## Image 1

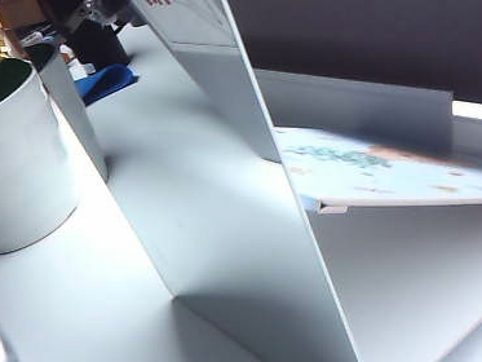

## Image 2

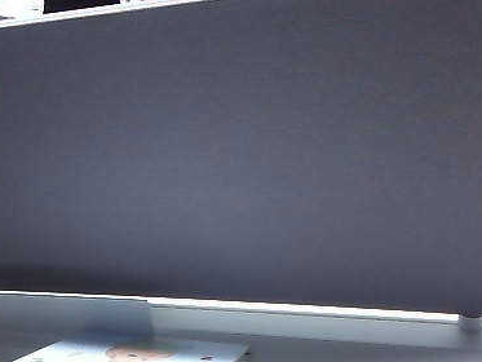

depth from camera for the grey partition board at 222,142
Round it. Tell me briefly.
Approximately 0.52 metres.
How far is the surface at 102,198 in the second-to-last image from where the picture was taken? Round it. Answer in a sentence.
The camera is 0.58 metres from the surface at 102,198 in the second-to-last image.
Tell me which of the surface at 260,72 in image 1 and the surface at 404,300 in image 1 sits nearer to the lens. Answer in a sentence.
The surface at 404,300 in image 1 is in front.
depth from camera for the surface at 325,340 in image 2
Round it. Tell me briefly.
Roughly 0.60 metres from the viewpoint.
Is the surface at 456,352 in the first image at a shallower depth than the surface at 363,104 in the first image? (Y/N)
Y.
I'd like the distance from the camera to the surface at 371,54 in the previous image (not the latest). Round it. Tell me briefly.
About 0.50 metres.
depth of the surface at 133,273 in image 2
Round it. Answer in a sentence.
The surface at 133,273 in image 2 sits about 0.64 metres away.
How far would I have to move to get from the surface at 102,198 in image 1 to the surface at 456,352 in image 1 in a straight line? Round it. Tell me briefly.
Looks like 0.38 metres.
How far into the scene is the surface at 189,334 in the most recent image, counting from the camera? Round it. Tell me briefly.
0.64 metres or so.
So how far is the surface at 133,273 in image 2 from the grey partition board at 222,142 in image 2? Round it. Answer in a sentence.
The distance is about 0.21 metres.
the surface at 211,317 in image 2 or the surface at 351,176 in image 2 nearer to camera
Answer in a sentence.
That's the surface at 351,176 in image 2.
